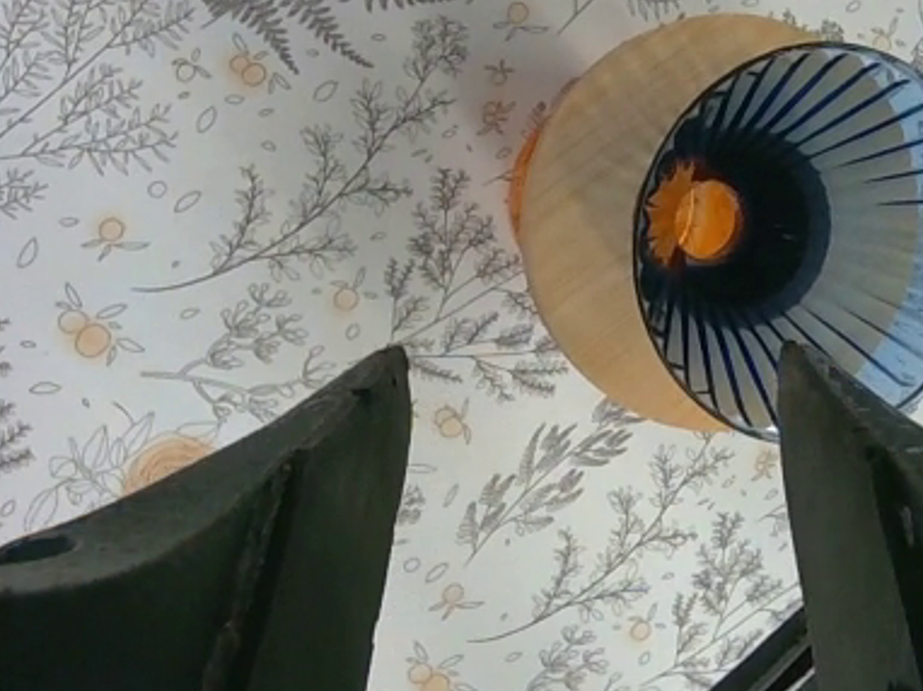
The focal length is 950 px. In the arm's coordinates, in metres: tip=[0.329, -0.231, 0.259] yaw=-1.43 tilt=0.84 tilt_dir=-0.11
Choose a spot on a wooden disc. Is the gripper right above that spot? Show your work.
Wooden disc: pixel (602, 136)
Spot straight below the gripper: (439, 258)
Error right in the picture ≈ 0.031 m
Error up in the picture ≈ 0.042 m
Picture right, in the arm's axes = (cos(yaw), sin(yaw)) = (cos(-1.43), sin(-1.43)) = (0.140, -0.990)
Picture up, in the arm's axes = (-sin(yaw), cos(yaw)) = (0.990, 0.140)
Move = error right × picture right + error up × picture up = 0.031 × (0.140, -0.990) + 0.042 × (0.990, 0.140) = (0.046, -0.025) m
Goal = tip + move = (0.329, -0.231) + (0.046, -0.025) = (0.375, -0.256) m
Length of the move = √(0.046² + (-0.025)²) = 0.052 m
Lined up (within 0.02 m)? 0.052 ≥ 0.02, so no
